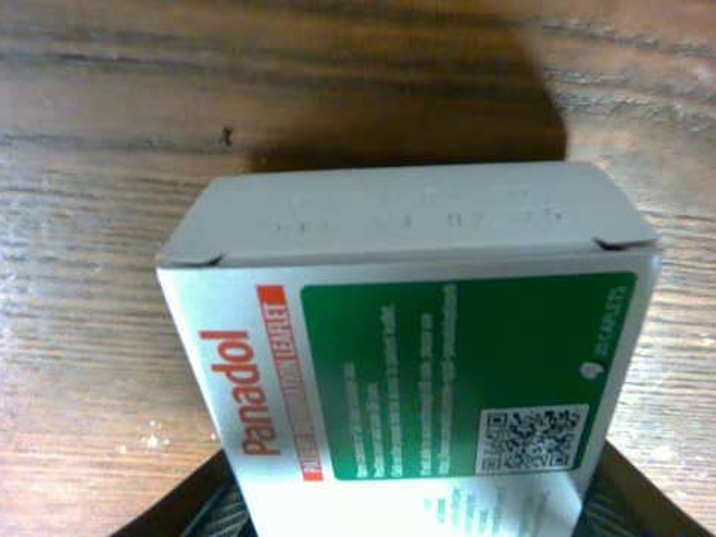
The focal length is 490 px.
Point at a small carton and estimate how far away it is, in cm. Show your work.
Location: (407, 303)
Edge pixels: (187, 350), (633, 348)
Size in the image = √((633 − 187)² + (350 − 348)²) = 446 px
Real size ≈ 5.2 cm
Depth = focal length × real size / size in the image = 490 × 5.2 / 446 = 5.7 cm
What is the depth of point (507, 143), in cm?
6.9
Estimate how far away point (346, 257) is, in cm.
5.0
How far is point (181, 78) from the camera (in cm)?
6.3
